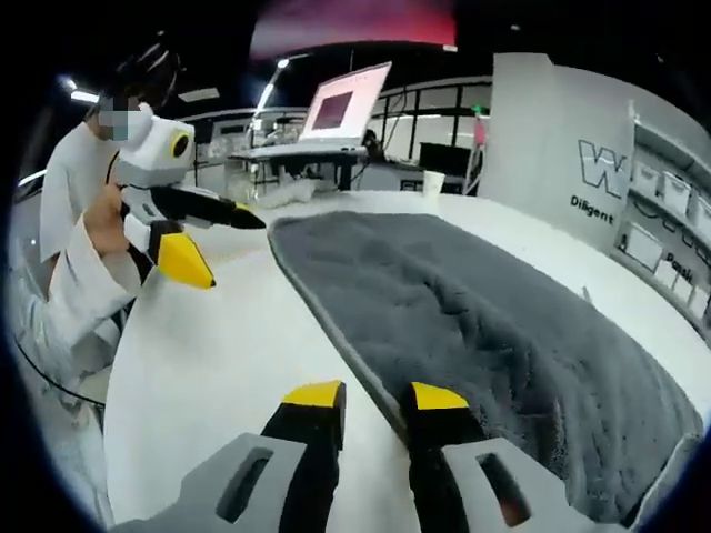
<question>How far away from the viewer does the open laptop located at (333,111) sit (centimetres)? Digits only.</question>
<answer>54</answer>
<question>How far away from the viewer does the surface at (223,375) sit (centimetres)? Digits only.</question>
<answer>12</answer>
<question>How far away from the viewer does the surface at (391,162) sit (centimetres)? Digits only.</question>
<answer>260</answer>
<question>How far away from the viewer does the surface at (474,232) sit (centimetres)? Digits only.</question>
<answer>43</answer>
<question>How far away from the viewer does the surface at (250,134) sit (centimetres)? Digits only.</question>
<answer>477</answer>
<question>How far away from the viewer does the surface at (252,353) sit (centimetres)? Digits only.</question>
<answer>14</answer>
